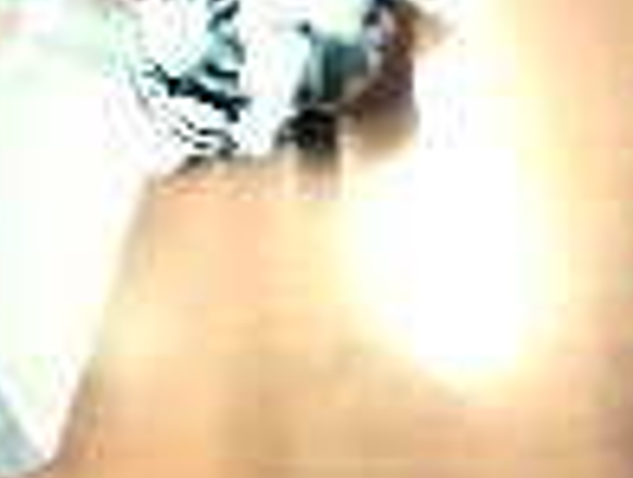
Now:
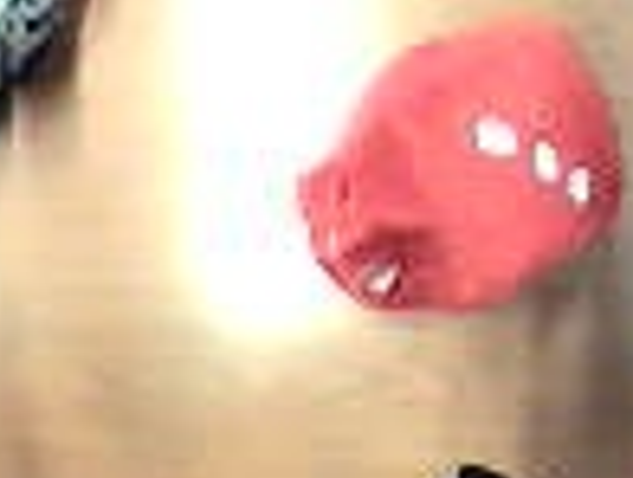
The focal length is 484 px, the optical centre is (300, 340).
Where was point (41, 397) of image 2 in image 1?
[369, 419]
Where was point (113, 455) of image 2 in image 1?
[448, 476]
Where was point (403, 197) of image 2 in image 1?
out of view
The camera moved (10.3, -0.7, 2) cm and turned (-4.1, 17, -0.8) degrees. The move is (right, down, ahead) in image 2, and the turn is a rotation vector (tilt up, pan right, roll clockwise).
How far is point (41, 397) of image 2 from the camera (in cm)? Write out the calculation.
Match in image 1: (369, 419)
Lens distortion: too large to triangulate
Depth by eye ~ 25.4 cm
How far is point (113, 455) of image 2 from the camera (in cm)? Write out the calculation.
Match in image 1: (448, 476)
Lens distortion: too large to triangulate
Depth by eye ~ 24.9 cm
